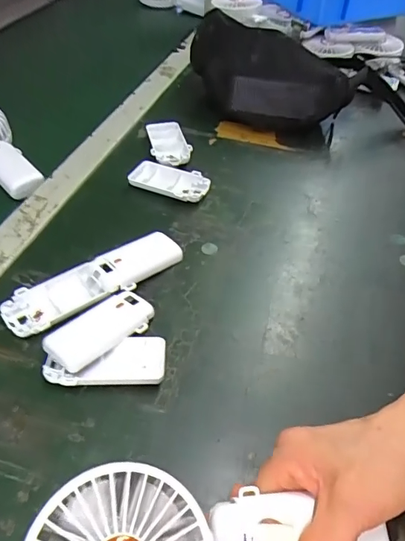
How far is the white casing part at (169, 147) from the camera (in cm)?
58.0
